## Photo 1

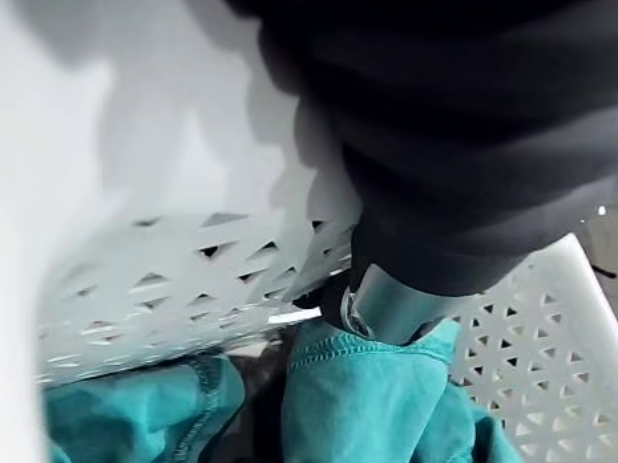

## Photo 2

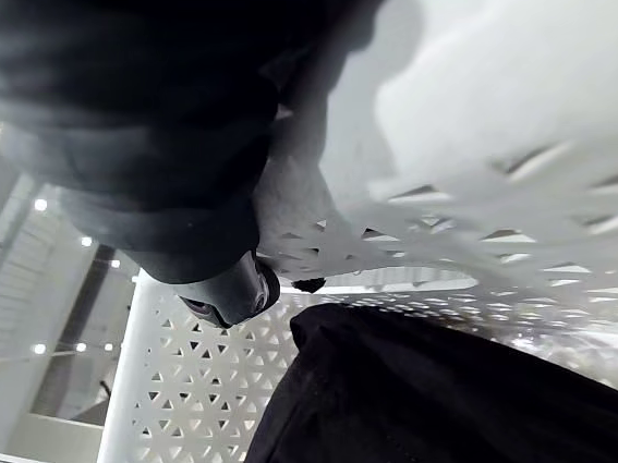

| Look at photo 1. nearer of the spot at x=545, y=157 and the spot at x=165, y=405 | The spot at x=545, y=157 |
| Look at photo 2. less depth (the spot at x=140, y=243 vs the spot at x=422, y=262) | The spot at x=140, y=243 |
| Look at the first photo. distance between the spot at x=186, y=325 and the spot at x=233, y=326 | 1 inch |
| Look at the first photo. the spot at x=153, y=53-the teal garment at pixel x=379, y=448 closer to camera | The spot at x=153, y=53 |
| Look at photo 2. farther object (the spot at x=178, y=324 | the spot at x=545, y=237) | The spot at x=178, y=324 |
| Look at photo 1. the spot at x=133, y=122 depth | 2 inches |
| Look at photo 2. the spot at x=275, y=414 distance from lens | 7 inches |
